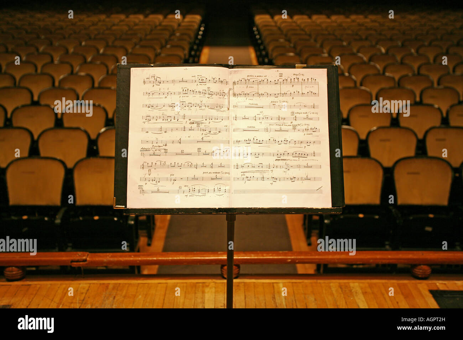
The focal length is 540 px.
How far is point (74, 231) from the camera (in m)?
1.78
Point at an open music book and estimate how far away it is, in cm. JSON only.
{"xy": [228, 138], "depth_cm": 120.3}
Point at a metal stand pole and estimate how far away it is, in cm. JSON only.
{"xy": [229, 257], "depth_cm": 130.0}
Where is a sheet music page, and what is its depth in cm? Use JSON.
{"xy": [178, 138], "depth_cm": 120.1}
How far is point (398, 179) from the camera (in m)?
1.89
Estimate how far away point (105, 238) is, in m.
1.80
